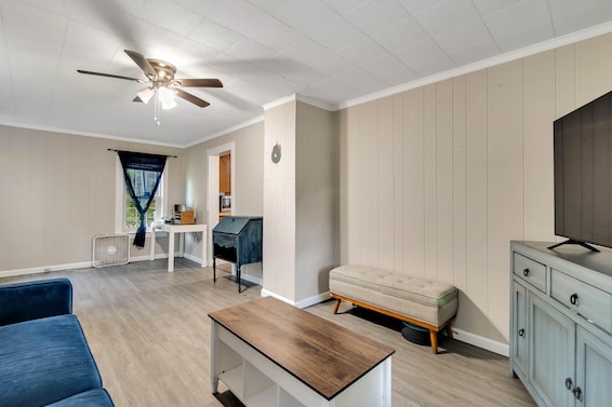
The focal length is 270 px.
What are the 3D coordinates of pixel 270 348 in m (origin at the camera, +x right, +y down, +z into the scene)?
(-0.19, 0.76, 1.45)

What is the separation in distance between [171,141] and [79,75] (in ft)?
10.9

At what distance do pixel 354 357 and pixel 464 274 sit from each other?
174 cm

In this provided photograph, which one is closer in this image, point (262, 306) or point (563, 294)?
point (563, 294)

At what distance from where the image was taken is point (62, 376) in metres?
1.26

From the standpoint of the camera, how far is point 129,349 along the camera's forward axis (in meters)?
2.40

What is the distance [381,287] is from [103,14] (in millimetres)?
3117

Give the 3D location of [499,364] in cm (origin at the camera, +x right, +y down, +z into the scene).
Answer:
(153, 127, 223)

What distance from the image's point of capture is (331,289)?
10.3ft

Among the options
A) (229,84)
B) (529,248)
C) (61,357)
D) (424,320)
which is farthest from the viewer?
(229,84)

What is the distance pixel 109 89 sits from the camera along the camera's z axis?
9.89 ft

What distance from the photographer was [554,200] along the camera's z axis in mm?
1963

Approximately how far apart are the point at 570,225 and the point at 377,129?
6.48ft

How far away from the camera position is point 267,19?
1.85m

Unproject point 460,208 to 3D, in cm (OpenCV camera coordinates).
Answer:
(146, 5, 261)

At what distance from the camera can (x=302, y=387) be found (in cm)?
124

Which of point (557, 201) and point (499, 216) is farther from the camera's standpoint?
point (499, 216)

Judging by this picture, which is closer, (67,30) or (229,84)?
(67,30)

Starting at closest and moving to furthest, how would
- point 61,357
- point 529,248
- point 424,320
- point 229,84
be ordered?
point 61,357 → point 529,248 → point 424,320 → point 229,84

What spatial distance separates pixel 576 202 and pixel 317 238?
2.40 meters

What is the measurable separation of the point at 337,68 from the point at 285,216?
1765 millimetres

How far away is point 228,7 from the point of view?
1717mm

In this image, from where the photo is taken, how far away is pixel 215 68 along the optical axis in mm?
2573
